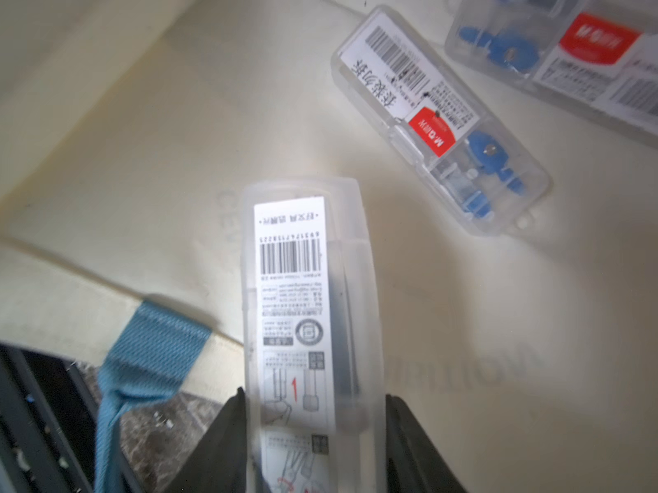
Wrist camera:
Could you estimate how far the spot at pixel (388,37) is from the camera? In mm, please.
Answer: I'd estimate 141 millimeters.
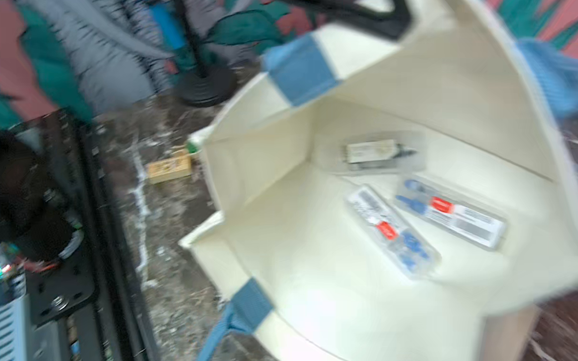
Could you estimate how far the cream canvas bag at (333,306) is from the camera? In mm, please.
Answer: I'd estimate 320 millimeters.
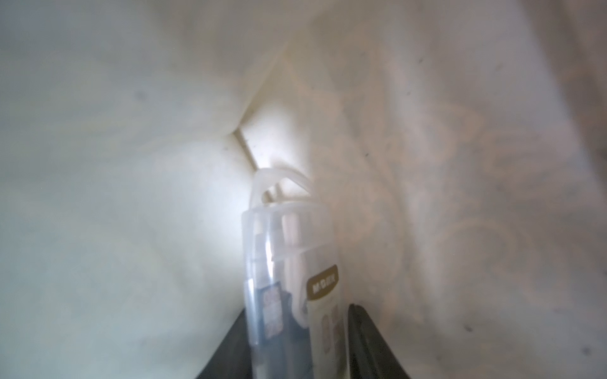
Could you estimate how far the spot at pixel (421,156) is from the camera? In mm, please.
Answer: I'd estimate 87 millimeters.
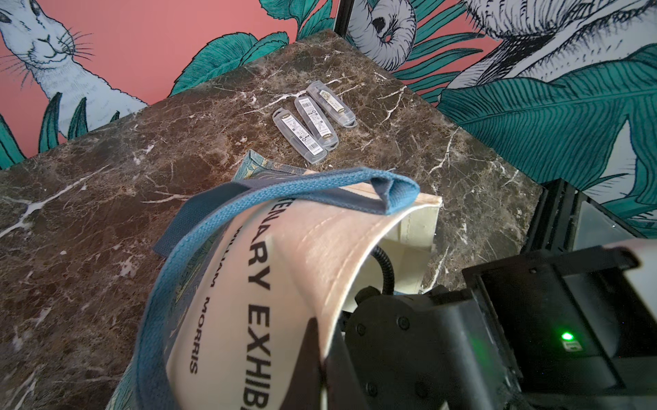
Could you estimate how far the canvas bag at (319,242) is from the camera? In mm, please.
Answer: I'd estimate 102 millimeters.
